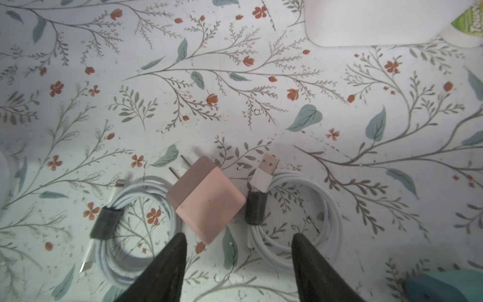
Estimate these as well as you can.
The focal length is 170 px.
A mislabeled point sits on the teal charger at pixel (425, 291) although it was supposed to mark the pink charger at pixel (205, 197). Is the mistake an offset to the right or left? right
A stop to keep the teal charger at pixel (425, 291) from being dragged toward the gripper should go on which side of the teal charger at pixel (425, 291), left or right, in the camera's view? left
Cropping slivers off the image's lower edge, which object is lost sooner, the teal charger at pixel (425, 291) or the pink charger at pixel (205, 197)? the teal charger
